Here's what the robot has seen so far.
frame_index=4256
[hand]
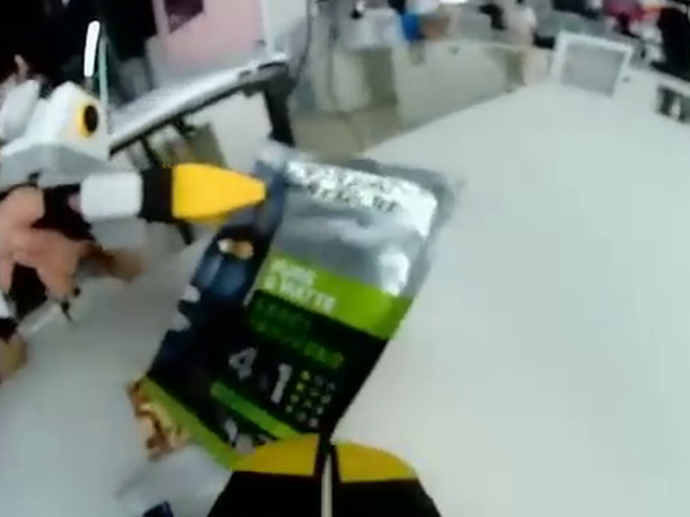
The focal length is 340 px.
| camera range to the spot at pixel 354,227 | 15.5cm. |
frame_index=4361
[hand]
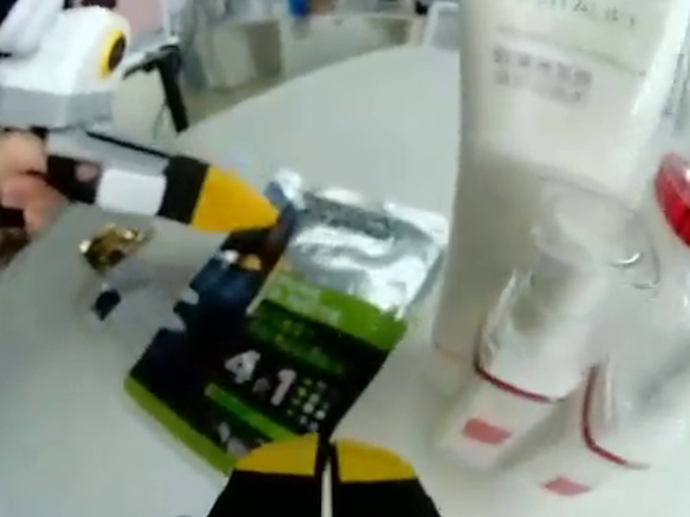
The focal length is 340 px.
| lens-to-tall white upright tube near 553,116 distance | 6.2cm. |
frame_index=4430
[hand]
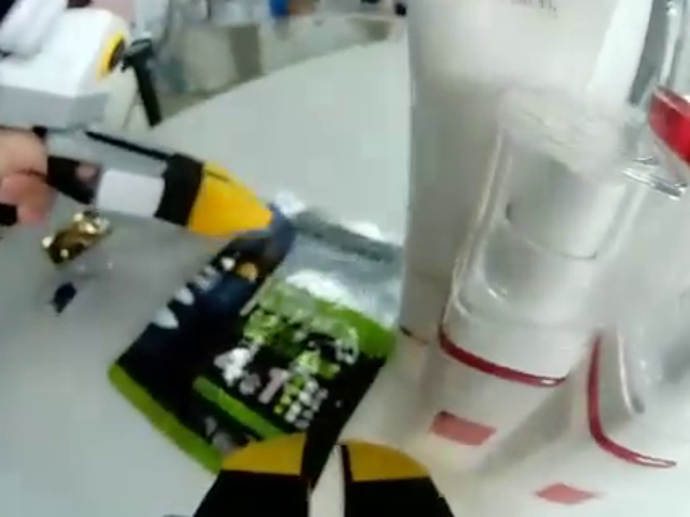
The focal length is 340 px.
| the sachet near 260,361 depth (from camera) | 14.2cm. |
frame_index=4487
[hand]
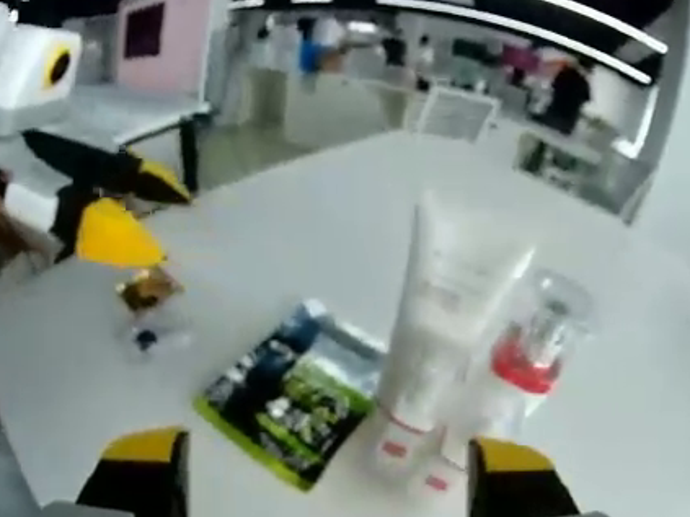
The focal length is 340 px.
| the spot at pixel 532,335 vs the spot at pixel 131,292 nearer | The spot at pixel 532,335. |
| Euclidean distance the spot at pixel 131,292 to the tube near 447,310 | 32.8cm. |
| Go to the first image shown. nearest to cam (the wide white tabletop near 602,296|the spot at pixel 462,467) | The spot at pixel 462,467. |
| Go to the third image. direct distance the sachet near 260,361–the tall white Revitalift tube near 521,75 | 13.8cm. |
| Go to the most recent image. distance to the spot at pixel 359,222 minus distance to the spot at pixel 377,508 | 32.3cm. |
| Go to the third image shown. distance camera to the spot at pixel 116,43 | 12.6cm. |
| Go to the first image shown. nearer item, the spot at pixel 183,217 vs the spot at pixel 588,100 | The spot at pixel 183,217. |
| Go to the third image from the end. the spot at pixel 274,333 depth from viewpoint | 14.8cm. |
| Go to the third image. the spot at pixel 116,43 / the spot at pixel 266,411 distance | 19.7cm. |
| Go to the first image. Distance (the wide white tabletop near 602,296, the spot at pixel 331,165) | 18.0cm. |
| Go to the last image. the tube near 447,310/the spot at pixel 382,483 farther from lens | The spot at pixel 382,483. |
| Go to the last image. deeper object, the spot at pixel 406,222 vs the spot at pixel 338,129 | The spot at pixel 338,129. |
